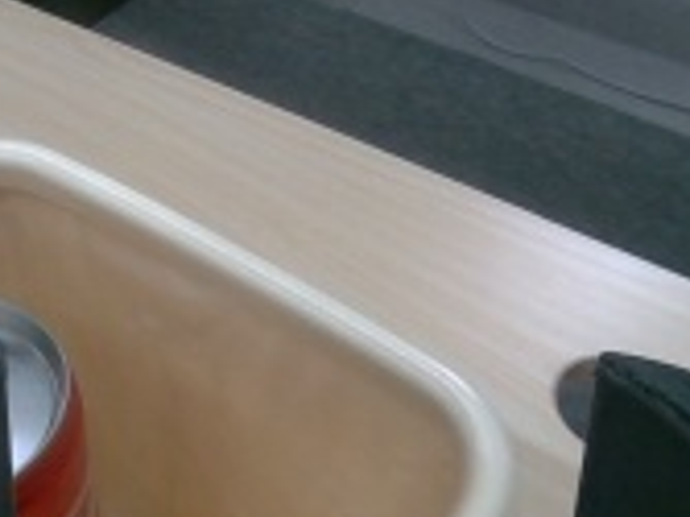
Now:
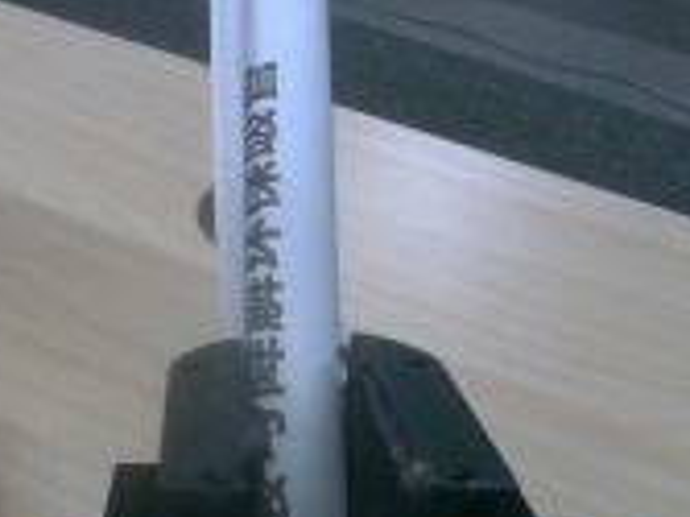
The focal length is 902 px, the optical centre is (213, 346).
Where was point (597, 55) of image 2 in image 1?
out of view
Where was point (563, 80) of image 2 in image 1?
out of view
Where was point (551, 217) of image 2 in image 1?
out of view
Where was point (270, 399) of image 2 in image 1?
out of view
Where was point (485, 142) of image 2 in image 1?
out of view
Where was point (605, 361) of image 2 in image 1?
out of view
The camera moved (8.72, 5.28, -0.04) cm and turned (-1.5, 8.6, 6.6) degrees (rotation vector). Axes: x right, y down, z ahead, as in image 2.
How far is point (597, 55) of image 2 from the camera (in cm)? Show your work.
In image 1: out of view, so can't triangulate
Estimated depth ≈ 156.7 cm
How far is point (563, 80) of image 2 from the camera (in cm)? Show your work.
In image 1: out of view, so can't triangulate
Estimated depth ≈ 151.9 cm
